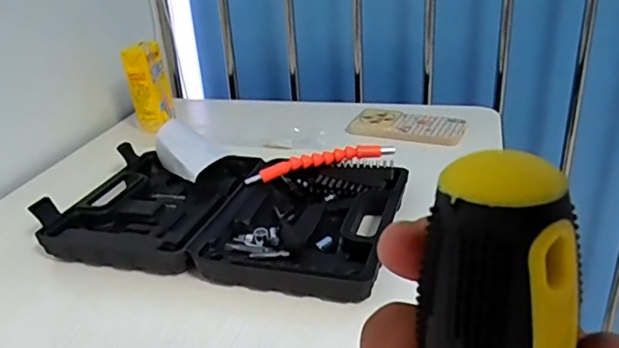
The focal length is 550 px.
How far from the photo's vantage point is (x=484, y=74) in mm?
1041

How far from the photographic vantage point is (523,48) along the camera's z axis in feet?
3.659

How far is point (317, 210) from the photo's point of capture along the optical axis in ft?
1.891

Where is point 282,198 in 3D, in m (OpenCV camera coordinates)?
(-0.031, 0.027, 0.611)

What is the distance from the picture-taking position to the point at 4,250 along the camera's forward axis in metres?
0.575

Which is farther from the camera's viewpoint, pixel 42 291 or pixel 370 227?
pixel 370 227

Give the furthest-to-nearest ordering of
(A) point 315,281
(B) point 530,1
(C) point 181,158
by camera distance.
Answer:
(B) point 530,1
(C) point 181,158
(A) point 315,281

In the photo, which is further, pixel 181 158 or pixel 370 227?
pixel 181 158

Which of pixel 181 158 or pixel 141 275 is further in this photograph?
pixel 181 158

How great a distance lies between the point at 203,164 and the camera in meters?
0.647

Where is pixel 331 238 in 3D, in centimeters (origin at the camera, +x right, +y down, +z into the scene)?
(2.1, 6.2, 52.5)

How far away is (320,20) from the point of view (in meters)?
0.999

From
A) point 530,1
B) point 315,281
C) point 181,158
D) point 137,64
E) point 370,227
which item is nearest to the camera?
point 315,281

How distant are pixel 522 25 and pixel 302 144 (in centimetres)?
57.5

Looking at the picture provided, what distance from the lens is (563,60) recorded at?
1.126 meters

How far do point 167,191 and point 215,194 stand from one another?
0.200 feet

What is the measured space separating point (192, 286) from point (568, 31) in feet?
3.077

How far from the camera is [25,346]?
449mm

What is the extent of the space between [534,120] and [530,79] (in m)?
0.124

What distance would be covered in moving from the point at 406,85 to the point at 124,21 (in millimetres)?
540

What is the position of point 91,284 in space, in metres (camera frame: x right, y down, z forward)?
(-0.205, 0.104, 0.516)

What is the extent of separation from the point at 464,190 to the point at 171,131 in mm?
652

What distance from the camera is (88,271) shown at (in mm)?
536
